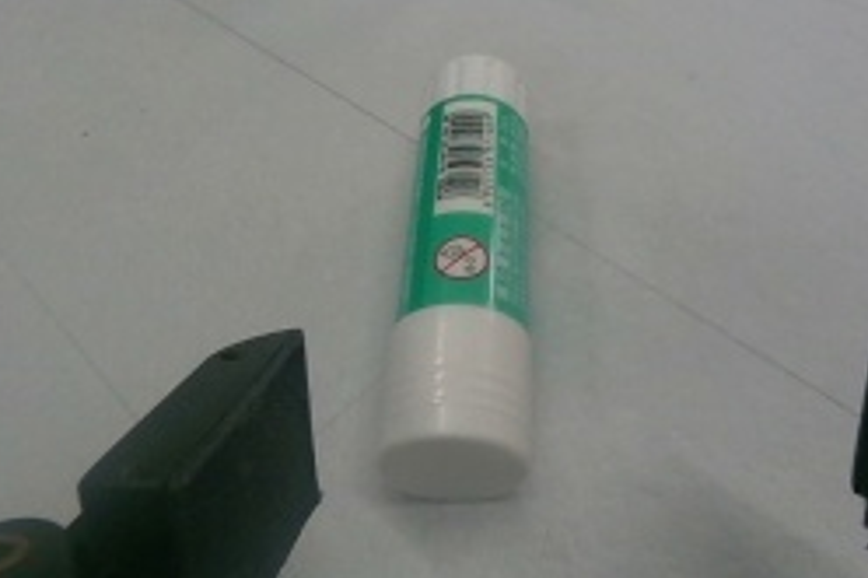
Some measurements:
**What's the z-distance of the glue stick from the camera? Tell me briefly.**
The camera sees the glue stick at a depth of 120 mm.

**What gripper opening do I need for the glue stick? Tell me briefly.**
The real-world width of the glue stick is close to 22 mm.

